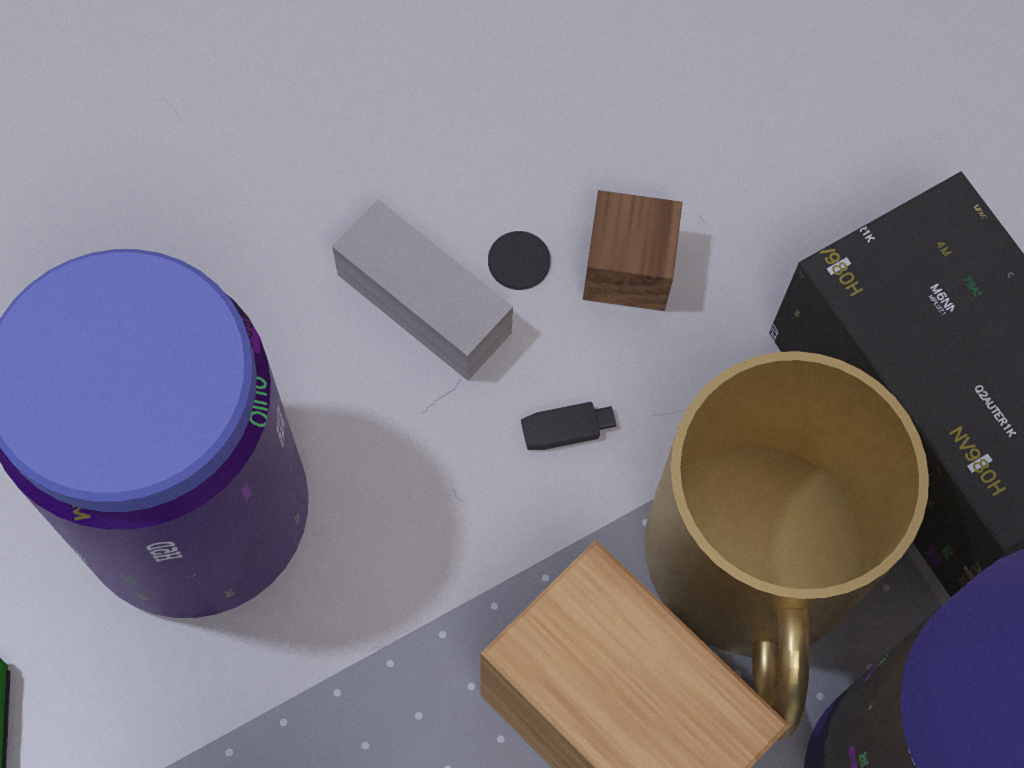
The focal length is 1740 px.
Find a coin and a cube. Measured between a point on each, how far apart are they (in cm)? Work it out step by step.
Coin: pixel (519, 260), depth: about 67.5 cm
Cube: pixel (632, 250), depth: about 64.5 cm
Gap in the image plane: about 4.2 cm
Depth gap = 67.5 - 64.5 = 3.0 cm
Total distance = sqrt(gap in the image plane^2 + depth gap^2) = sqrt(4.2^2 + 3.0^2) = 5.2 cm
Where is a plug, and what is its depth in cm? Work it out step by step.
Pixel: (566, 426)
Opposite edges: (524, 434), (614, 416)
Span in pixels = sqrt((614 - 524)^2 + (434 - 416)^2) = 92 px
Actual span: about 3.5 cm
Depth = focal length * actual span / span in pixels = 1740 * 3.5 / 92 = 66.2 cm
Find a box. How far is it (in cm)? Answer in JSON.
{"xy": [935, 355], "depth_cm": 59.2}
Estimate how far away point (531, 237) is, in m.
0.679
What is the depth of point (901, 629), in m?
0.630
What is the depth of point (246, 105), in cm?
69.9
